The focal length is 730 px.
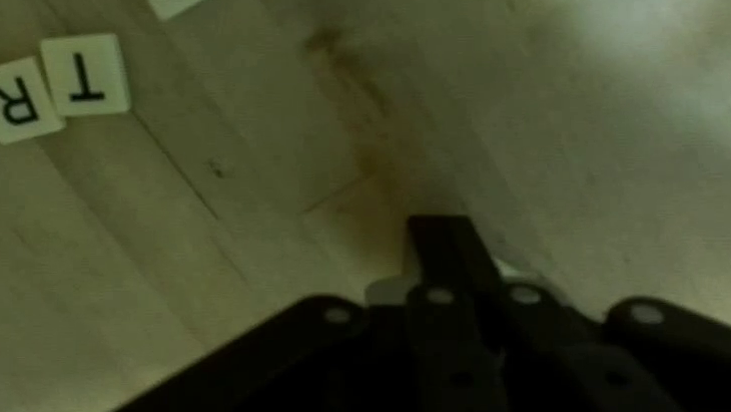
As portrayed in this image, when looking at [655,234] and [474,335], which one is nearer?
[474,335]

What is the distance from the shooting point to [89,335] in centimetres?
20.4

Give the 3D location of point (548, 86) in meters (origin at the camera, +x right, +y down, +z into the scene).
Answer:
(0.039, -0.026, 0.161)

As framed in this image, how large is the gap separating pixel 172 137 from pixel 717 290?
0.433 feet

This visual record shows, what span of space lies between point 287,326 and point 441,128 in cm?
6.9

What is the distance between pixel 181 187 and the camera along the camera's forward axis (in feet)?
0.594

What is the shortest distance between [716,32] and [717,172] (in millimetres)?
30

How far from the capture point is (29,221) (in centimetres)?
19.1

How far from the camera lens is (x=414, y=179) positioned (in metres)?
0.173

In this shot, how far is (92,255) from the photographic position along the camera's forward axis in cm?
19.3

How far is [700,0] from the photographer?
0.151m

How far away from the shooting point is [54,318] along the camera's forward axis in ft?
0.666

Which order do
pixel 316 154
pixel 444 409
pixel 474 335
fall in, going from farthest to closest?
pixel 316 154, pixel 474 335, pixel 444 409

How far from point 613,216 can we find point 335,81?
2.73 inches

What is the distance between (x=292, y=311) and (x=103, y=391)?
4.63 inches

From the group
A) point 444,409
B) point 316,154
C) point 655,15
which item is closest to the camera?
point 444,409

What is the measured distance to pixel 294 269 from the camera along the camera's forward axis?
0.187m

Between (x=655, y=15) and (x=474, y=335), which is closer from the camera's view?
(x=474, y=335)

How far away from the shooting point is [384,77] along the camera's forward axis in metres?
0.164

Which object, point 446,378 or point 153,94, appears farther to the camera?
point 153,94

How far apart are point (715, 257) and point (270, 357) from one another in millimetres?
113

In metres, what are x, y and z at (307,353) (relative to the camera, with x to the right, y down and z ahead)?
(-0.009, 0.022, 0.109)

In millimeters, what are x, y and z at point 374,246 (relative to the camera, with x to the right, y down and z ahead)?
(2, 10, 181)
